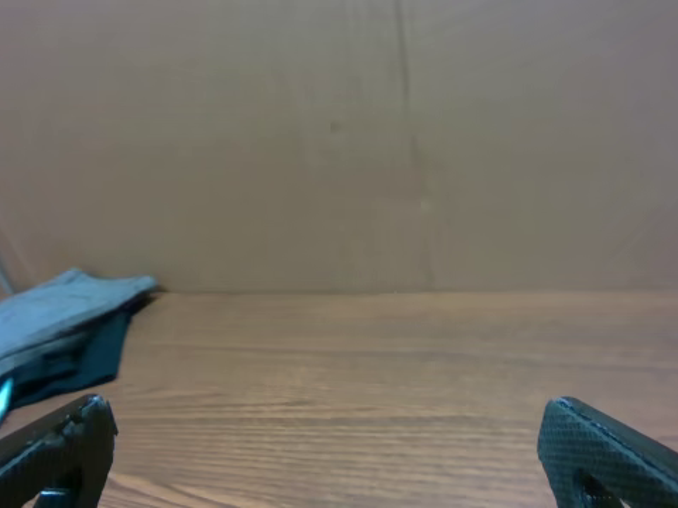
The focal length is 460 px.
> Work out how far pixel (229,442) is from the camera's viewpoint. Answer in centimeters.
42.1 centimetres, roughly.
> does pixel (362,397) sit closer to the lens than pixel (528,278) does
yes
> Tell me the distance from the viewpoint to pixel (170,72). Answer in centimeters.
I'd estimate 62.5 centimetres.
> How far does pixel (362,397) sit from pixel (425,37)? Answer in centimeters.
They're about 39.8 centimetres apart.
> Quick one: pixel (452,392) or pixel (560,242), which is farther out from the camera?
Pixel (560,242), by depth.
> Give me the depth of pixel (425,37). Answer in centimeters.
51.5 centimetres or so.
